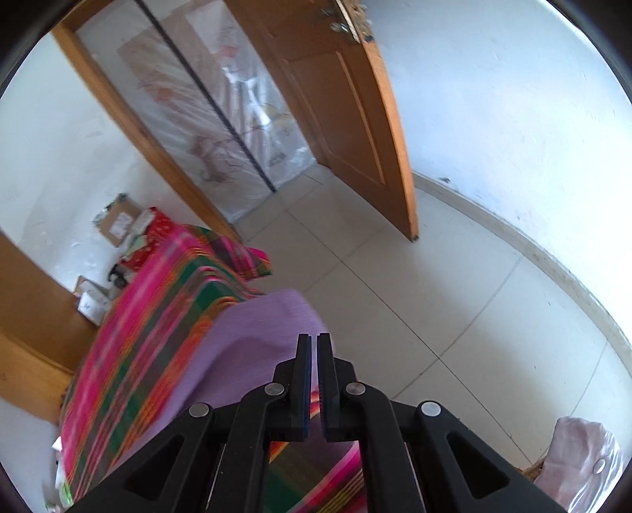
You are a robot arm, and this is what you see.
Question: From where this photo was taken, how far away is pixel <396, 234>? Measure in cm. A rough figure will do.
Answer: 105

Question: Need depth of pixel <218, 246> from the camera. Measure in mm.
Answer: 498

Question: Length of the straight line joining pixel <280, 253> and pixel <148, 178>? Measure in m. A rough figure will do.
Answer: 0.82

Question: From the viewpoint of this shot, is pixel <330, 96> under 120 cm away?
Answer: yes

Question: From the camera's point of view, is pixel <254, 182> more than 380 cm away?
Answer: no

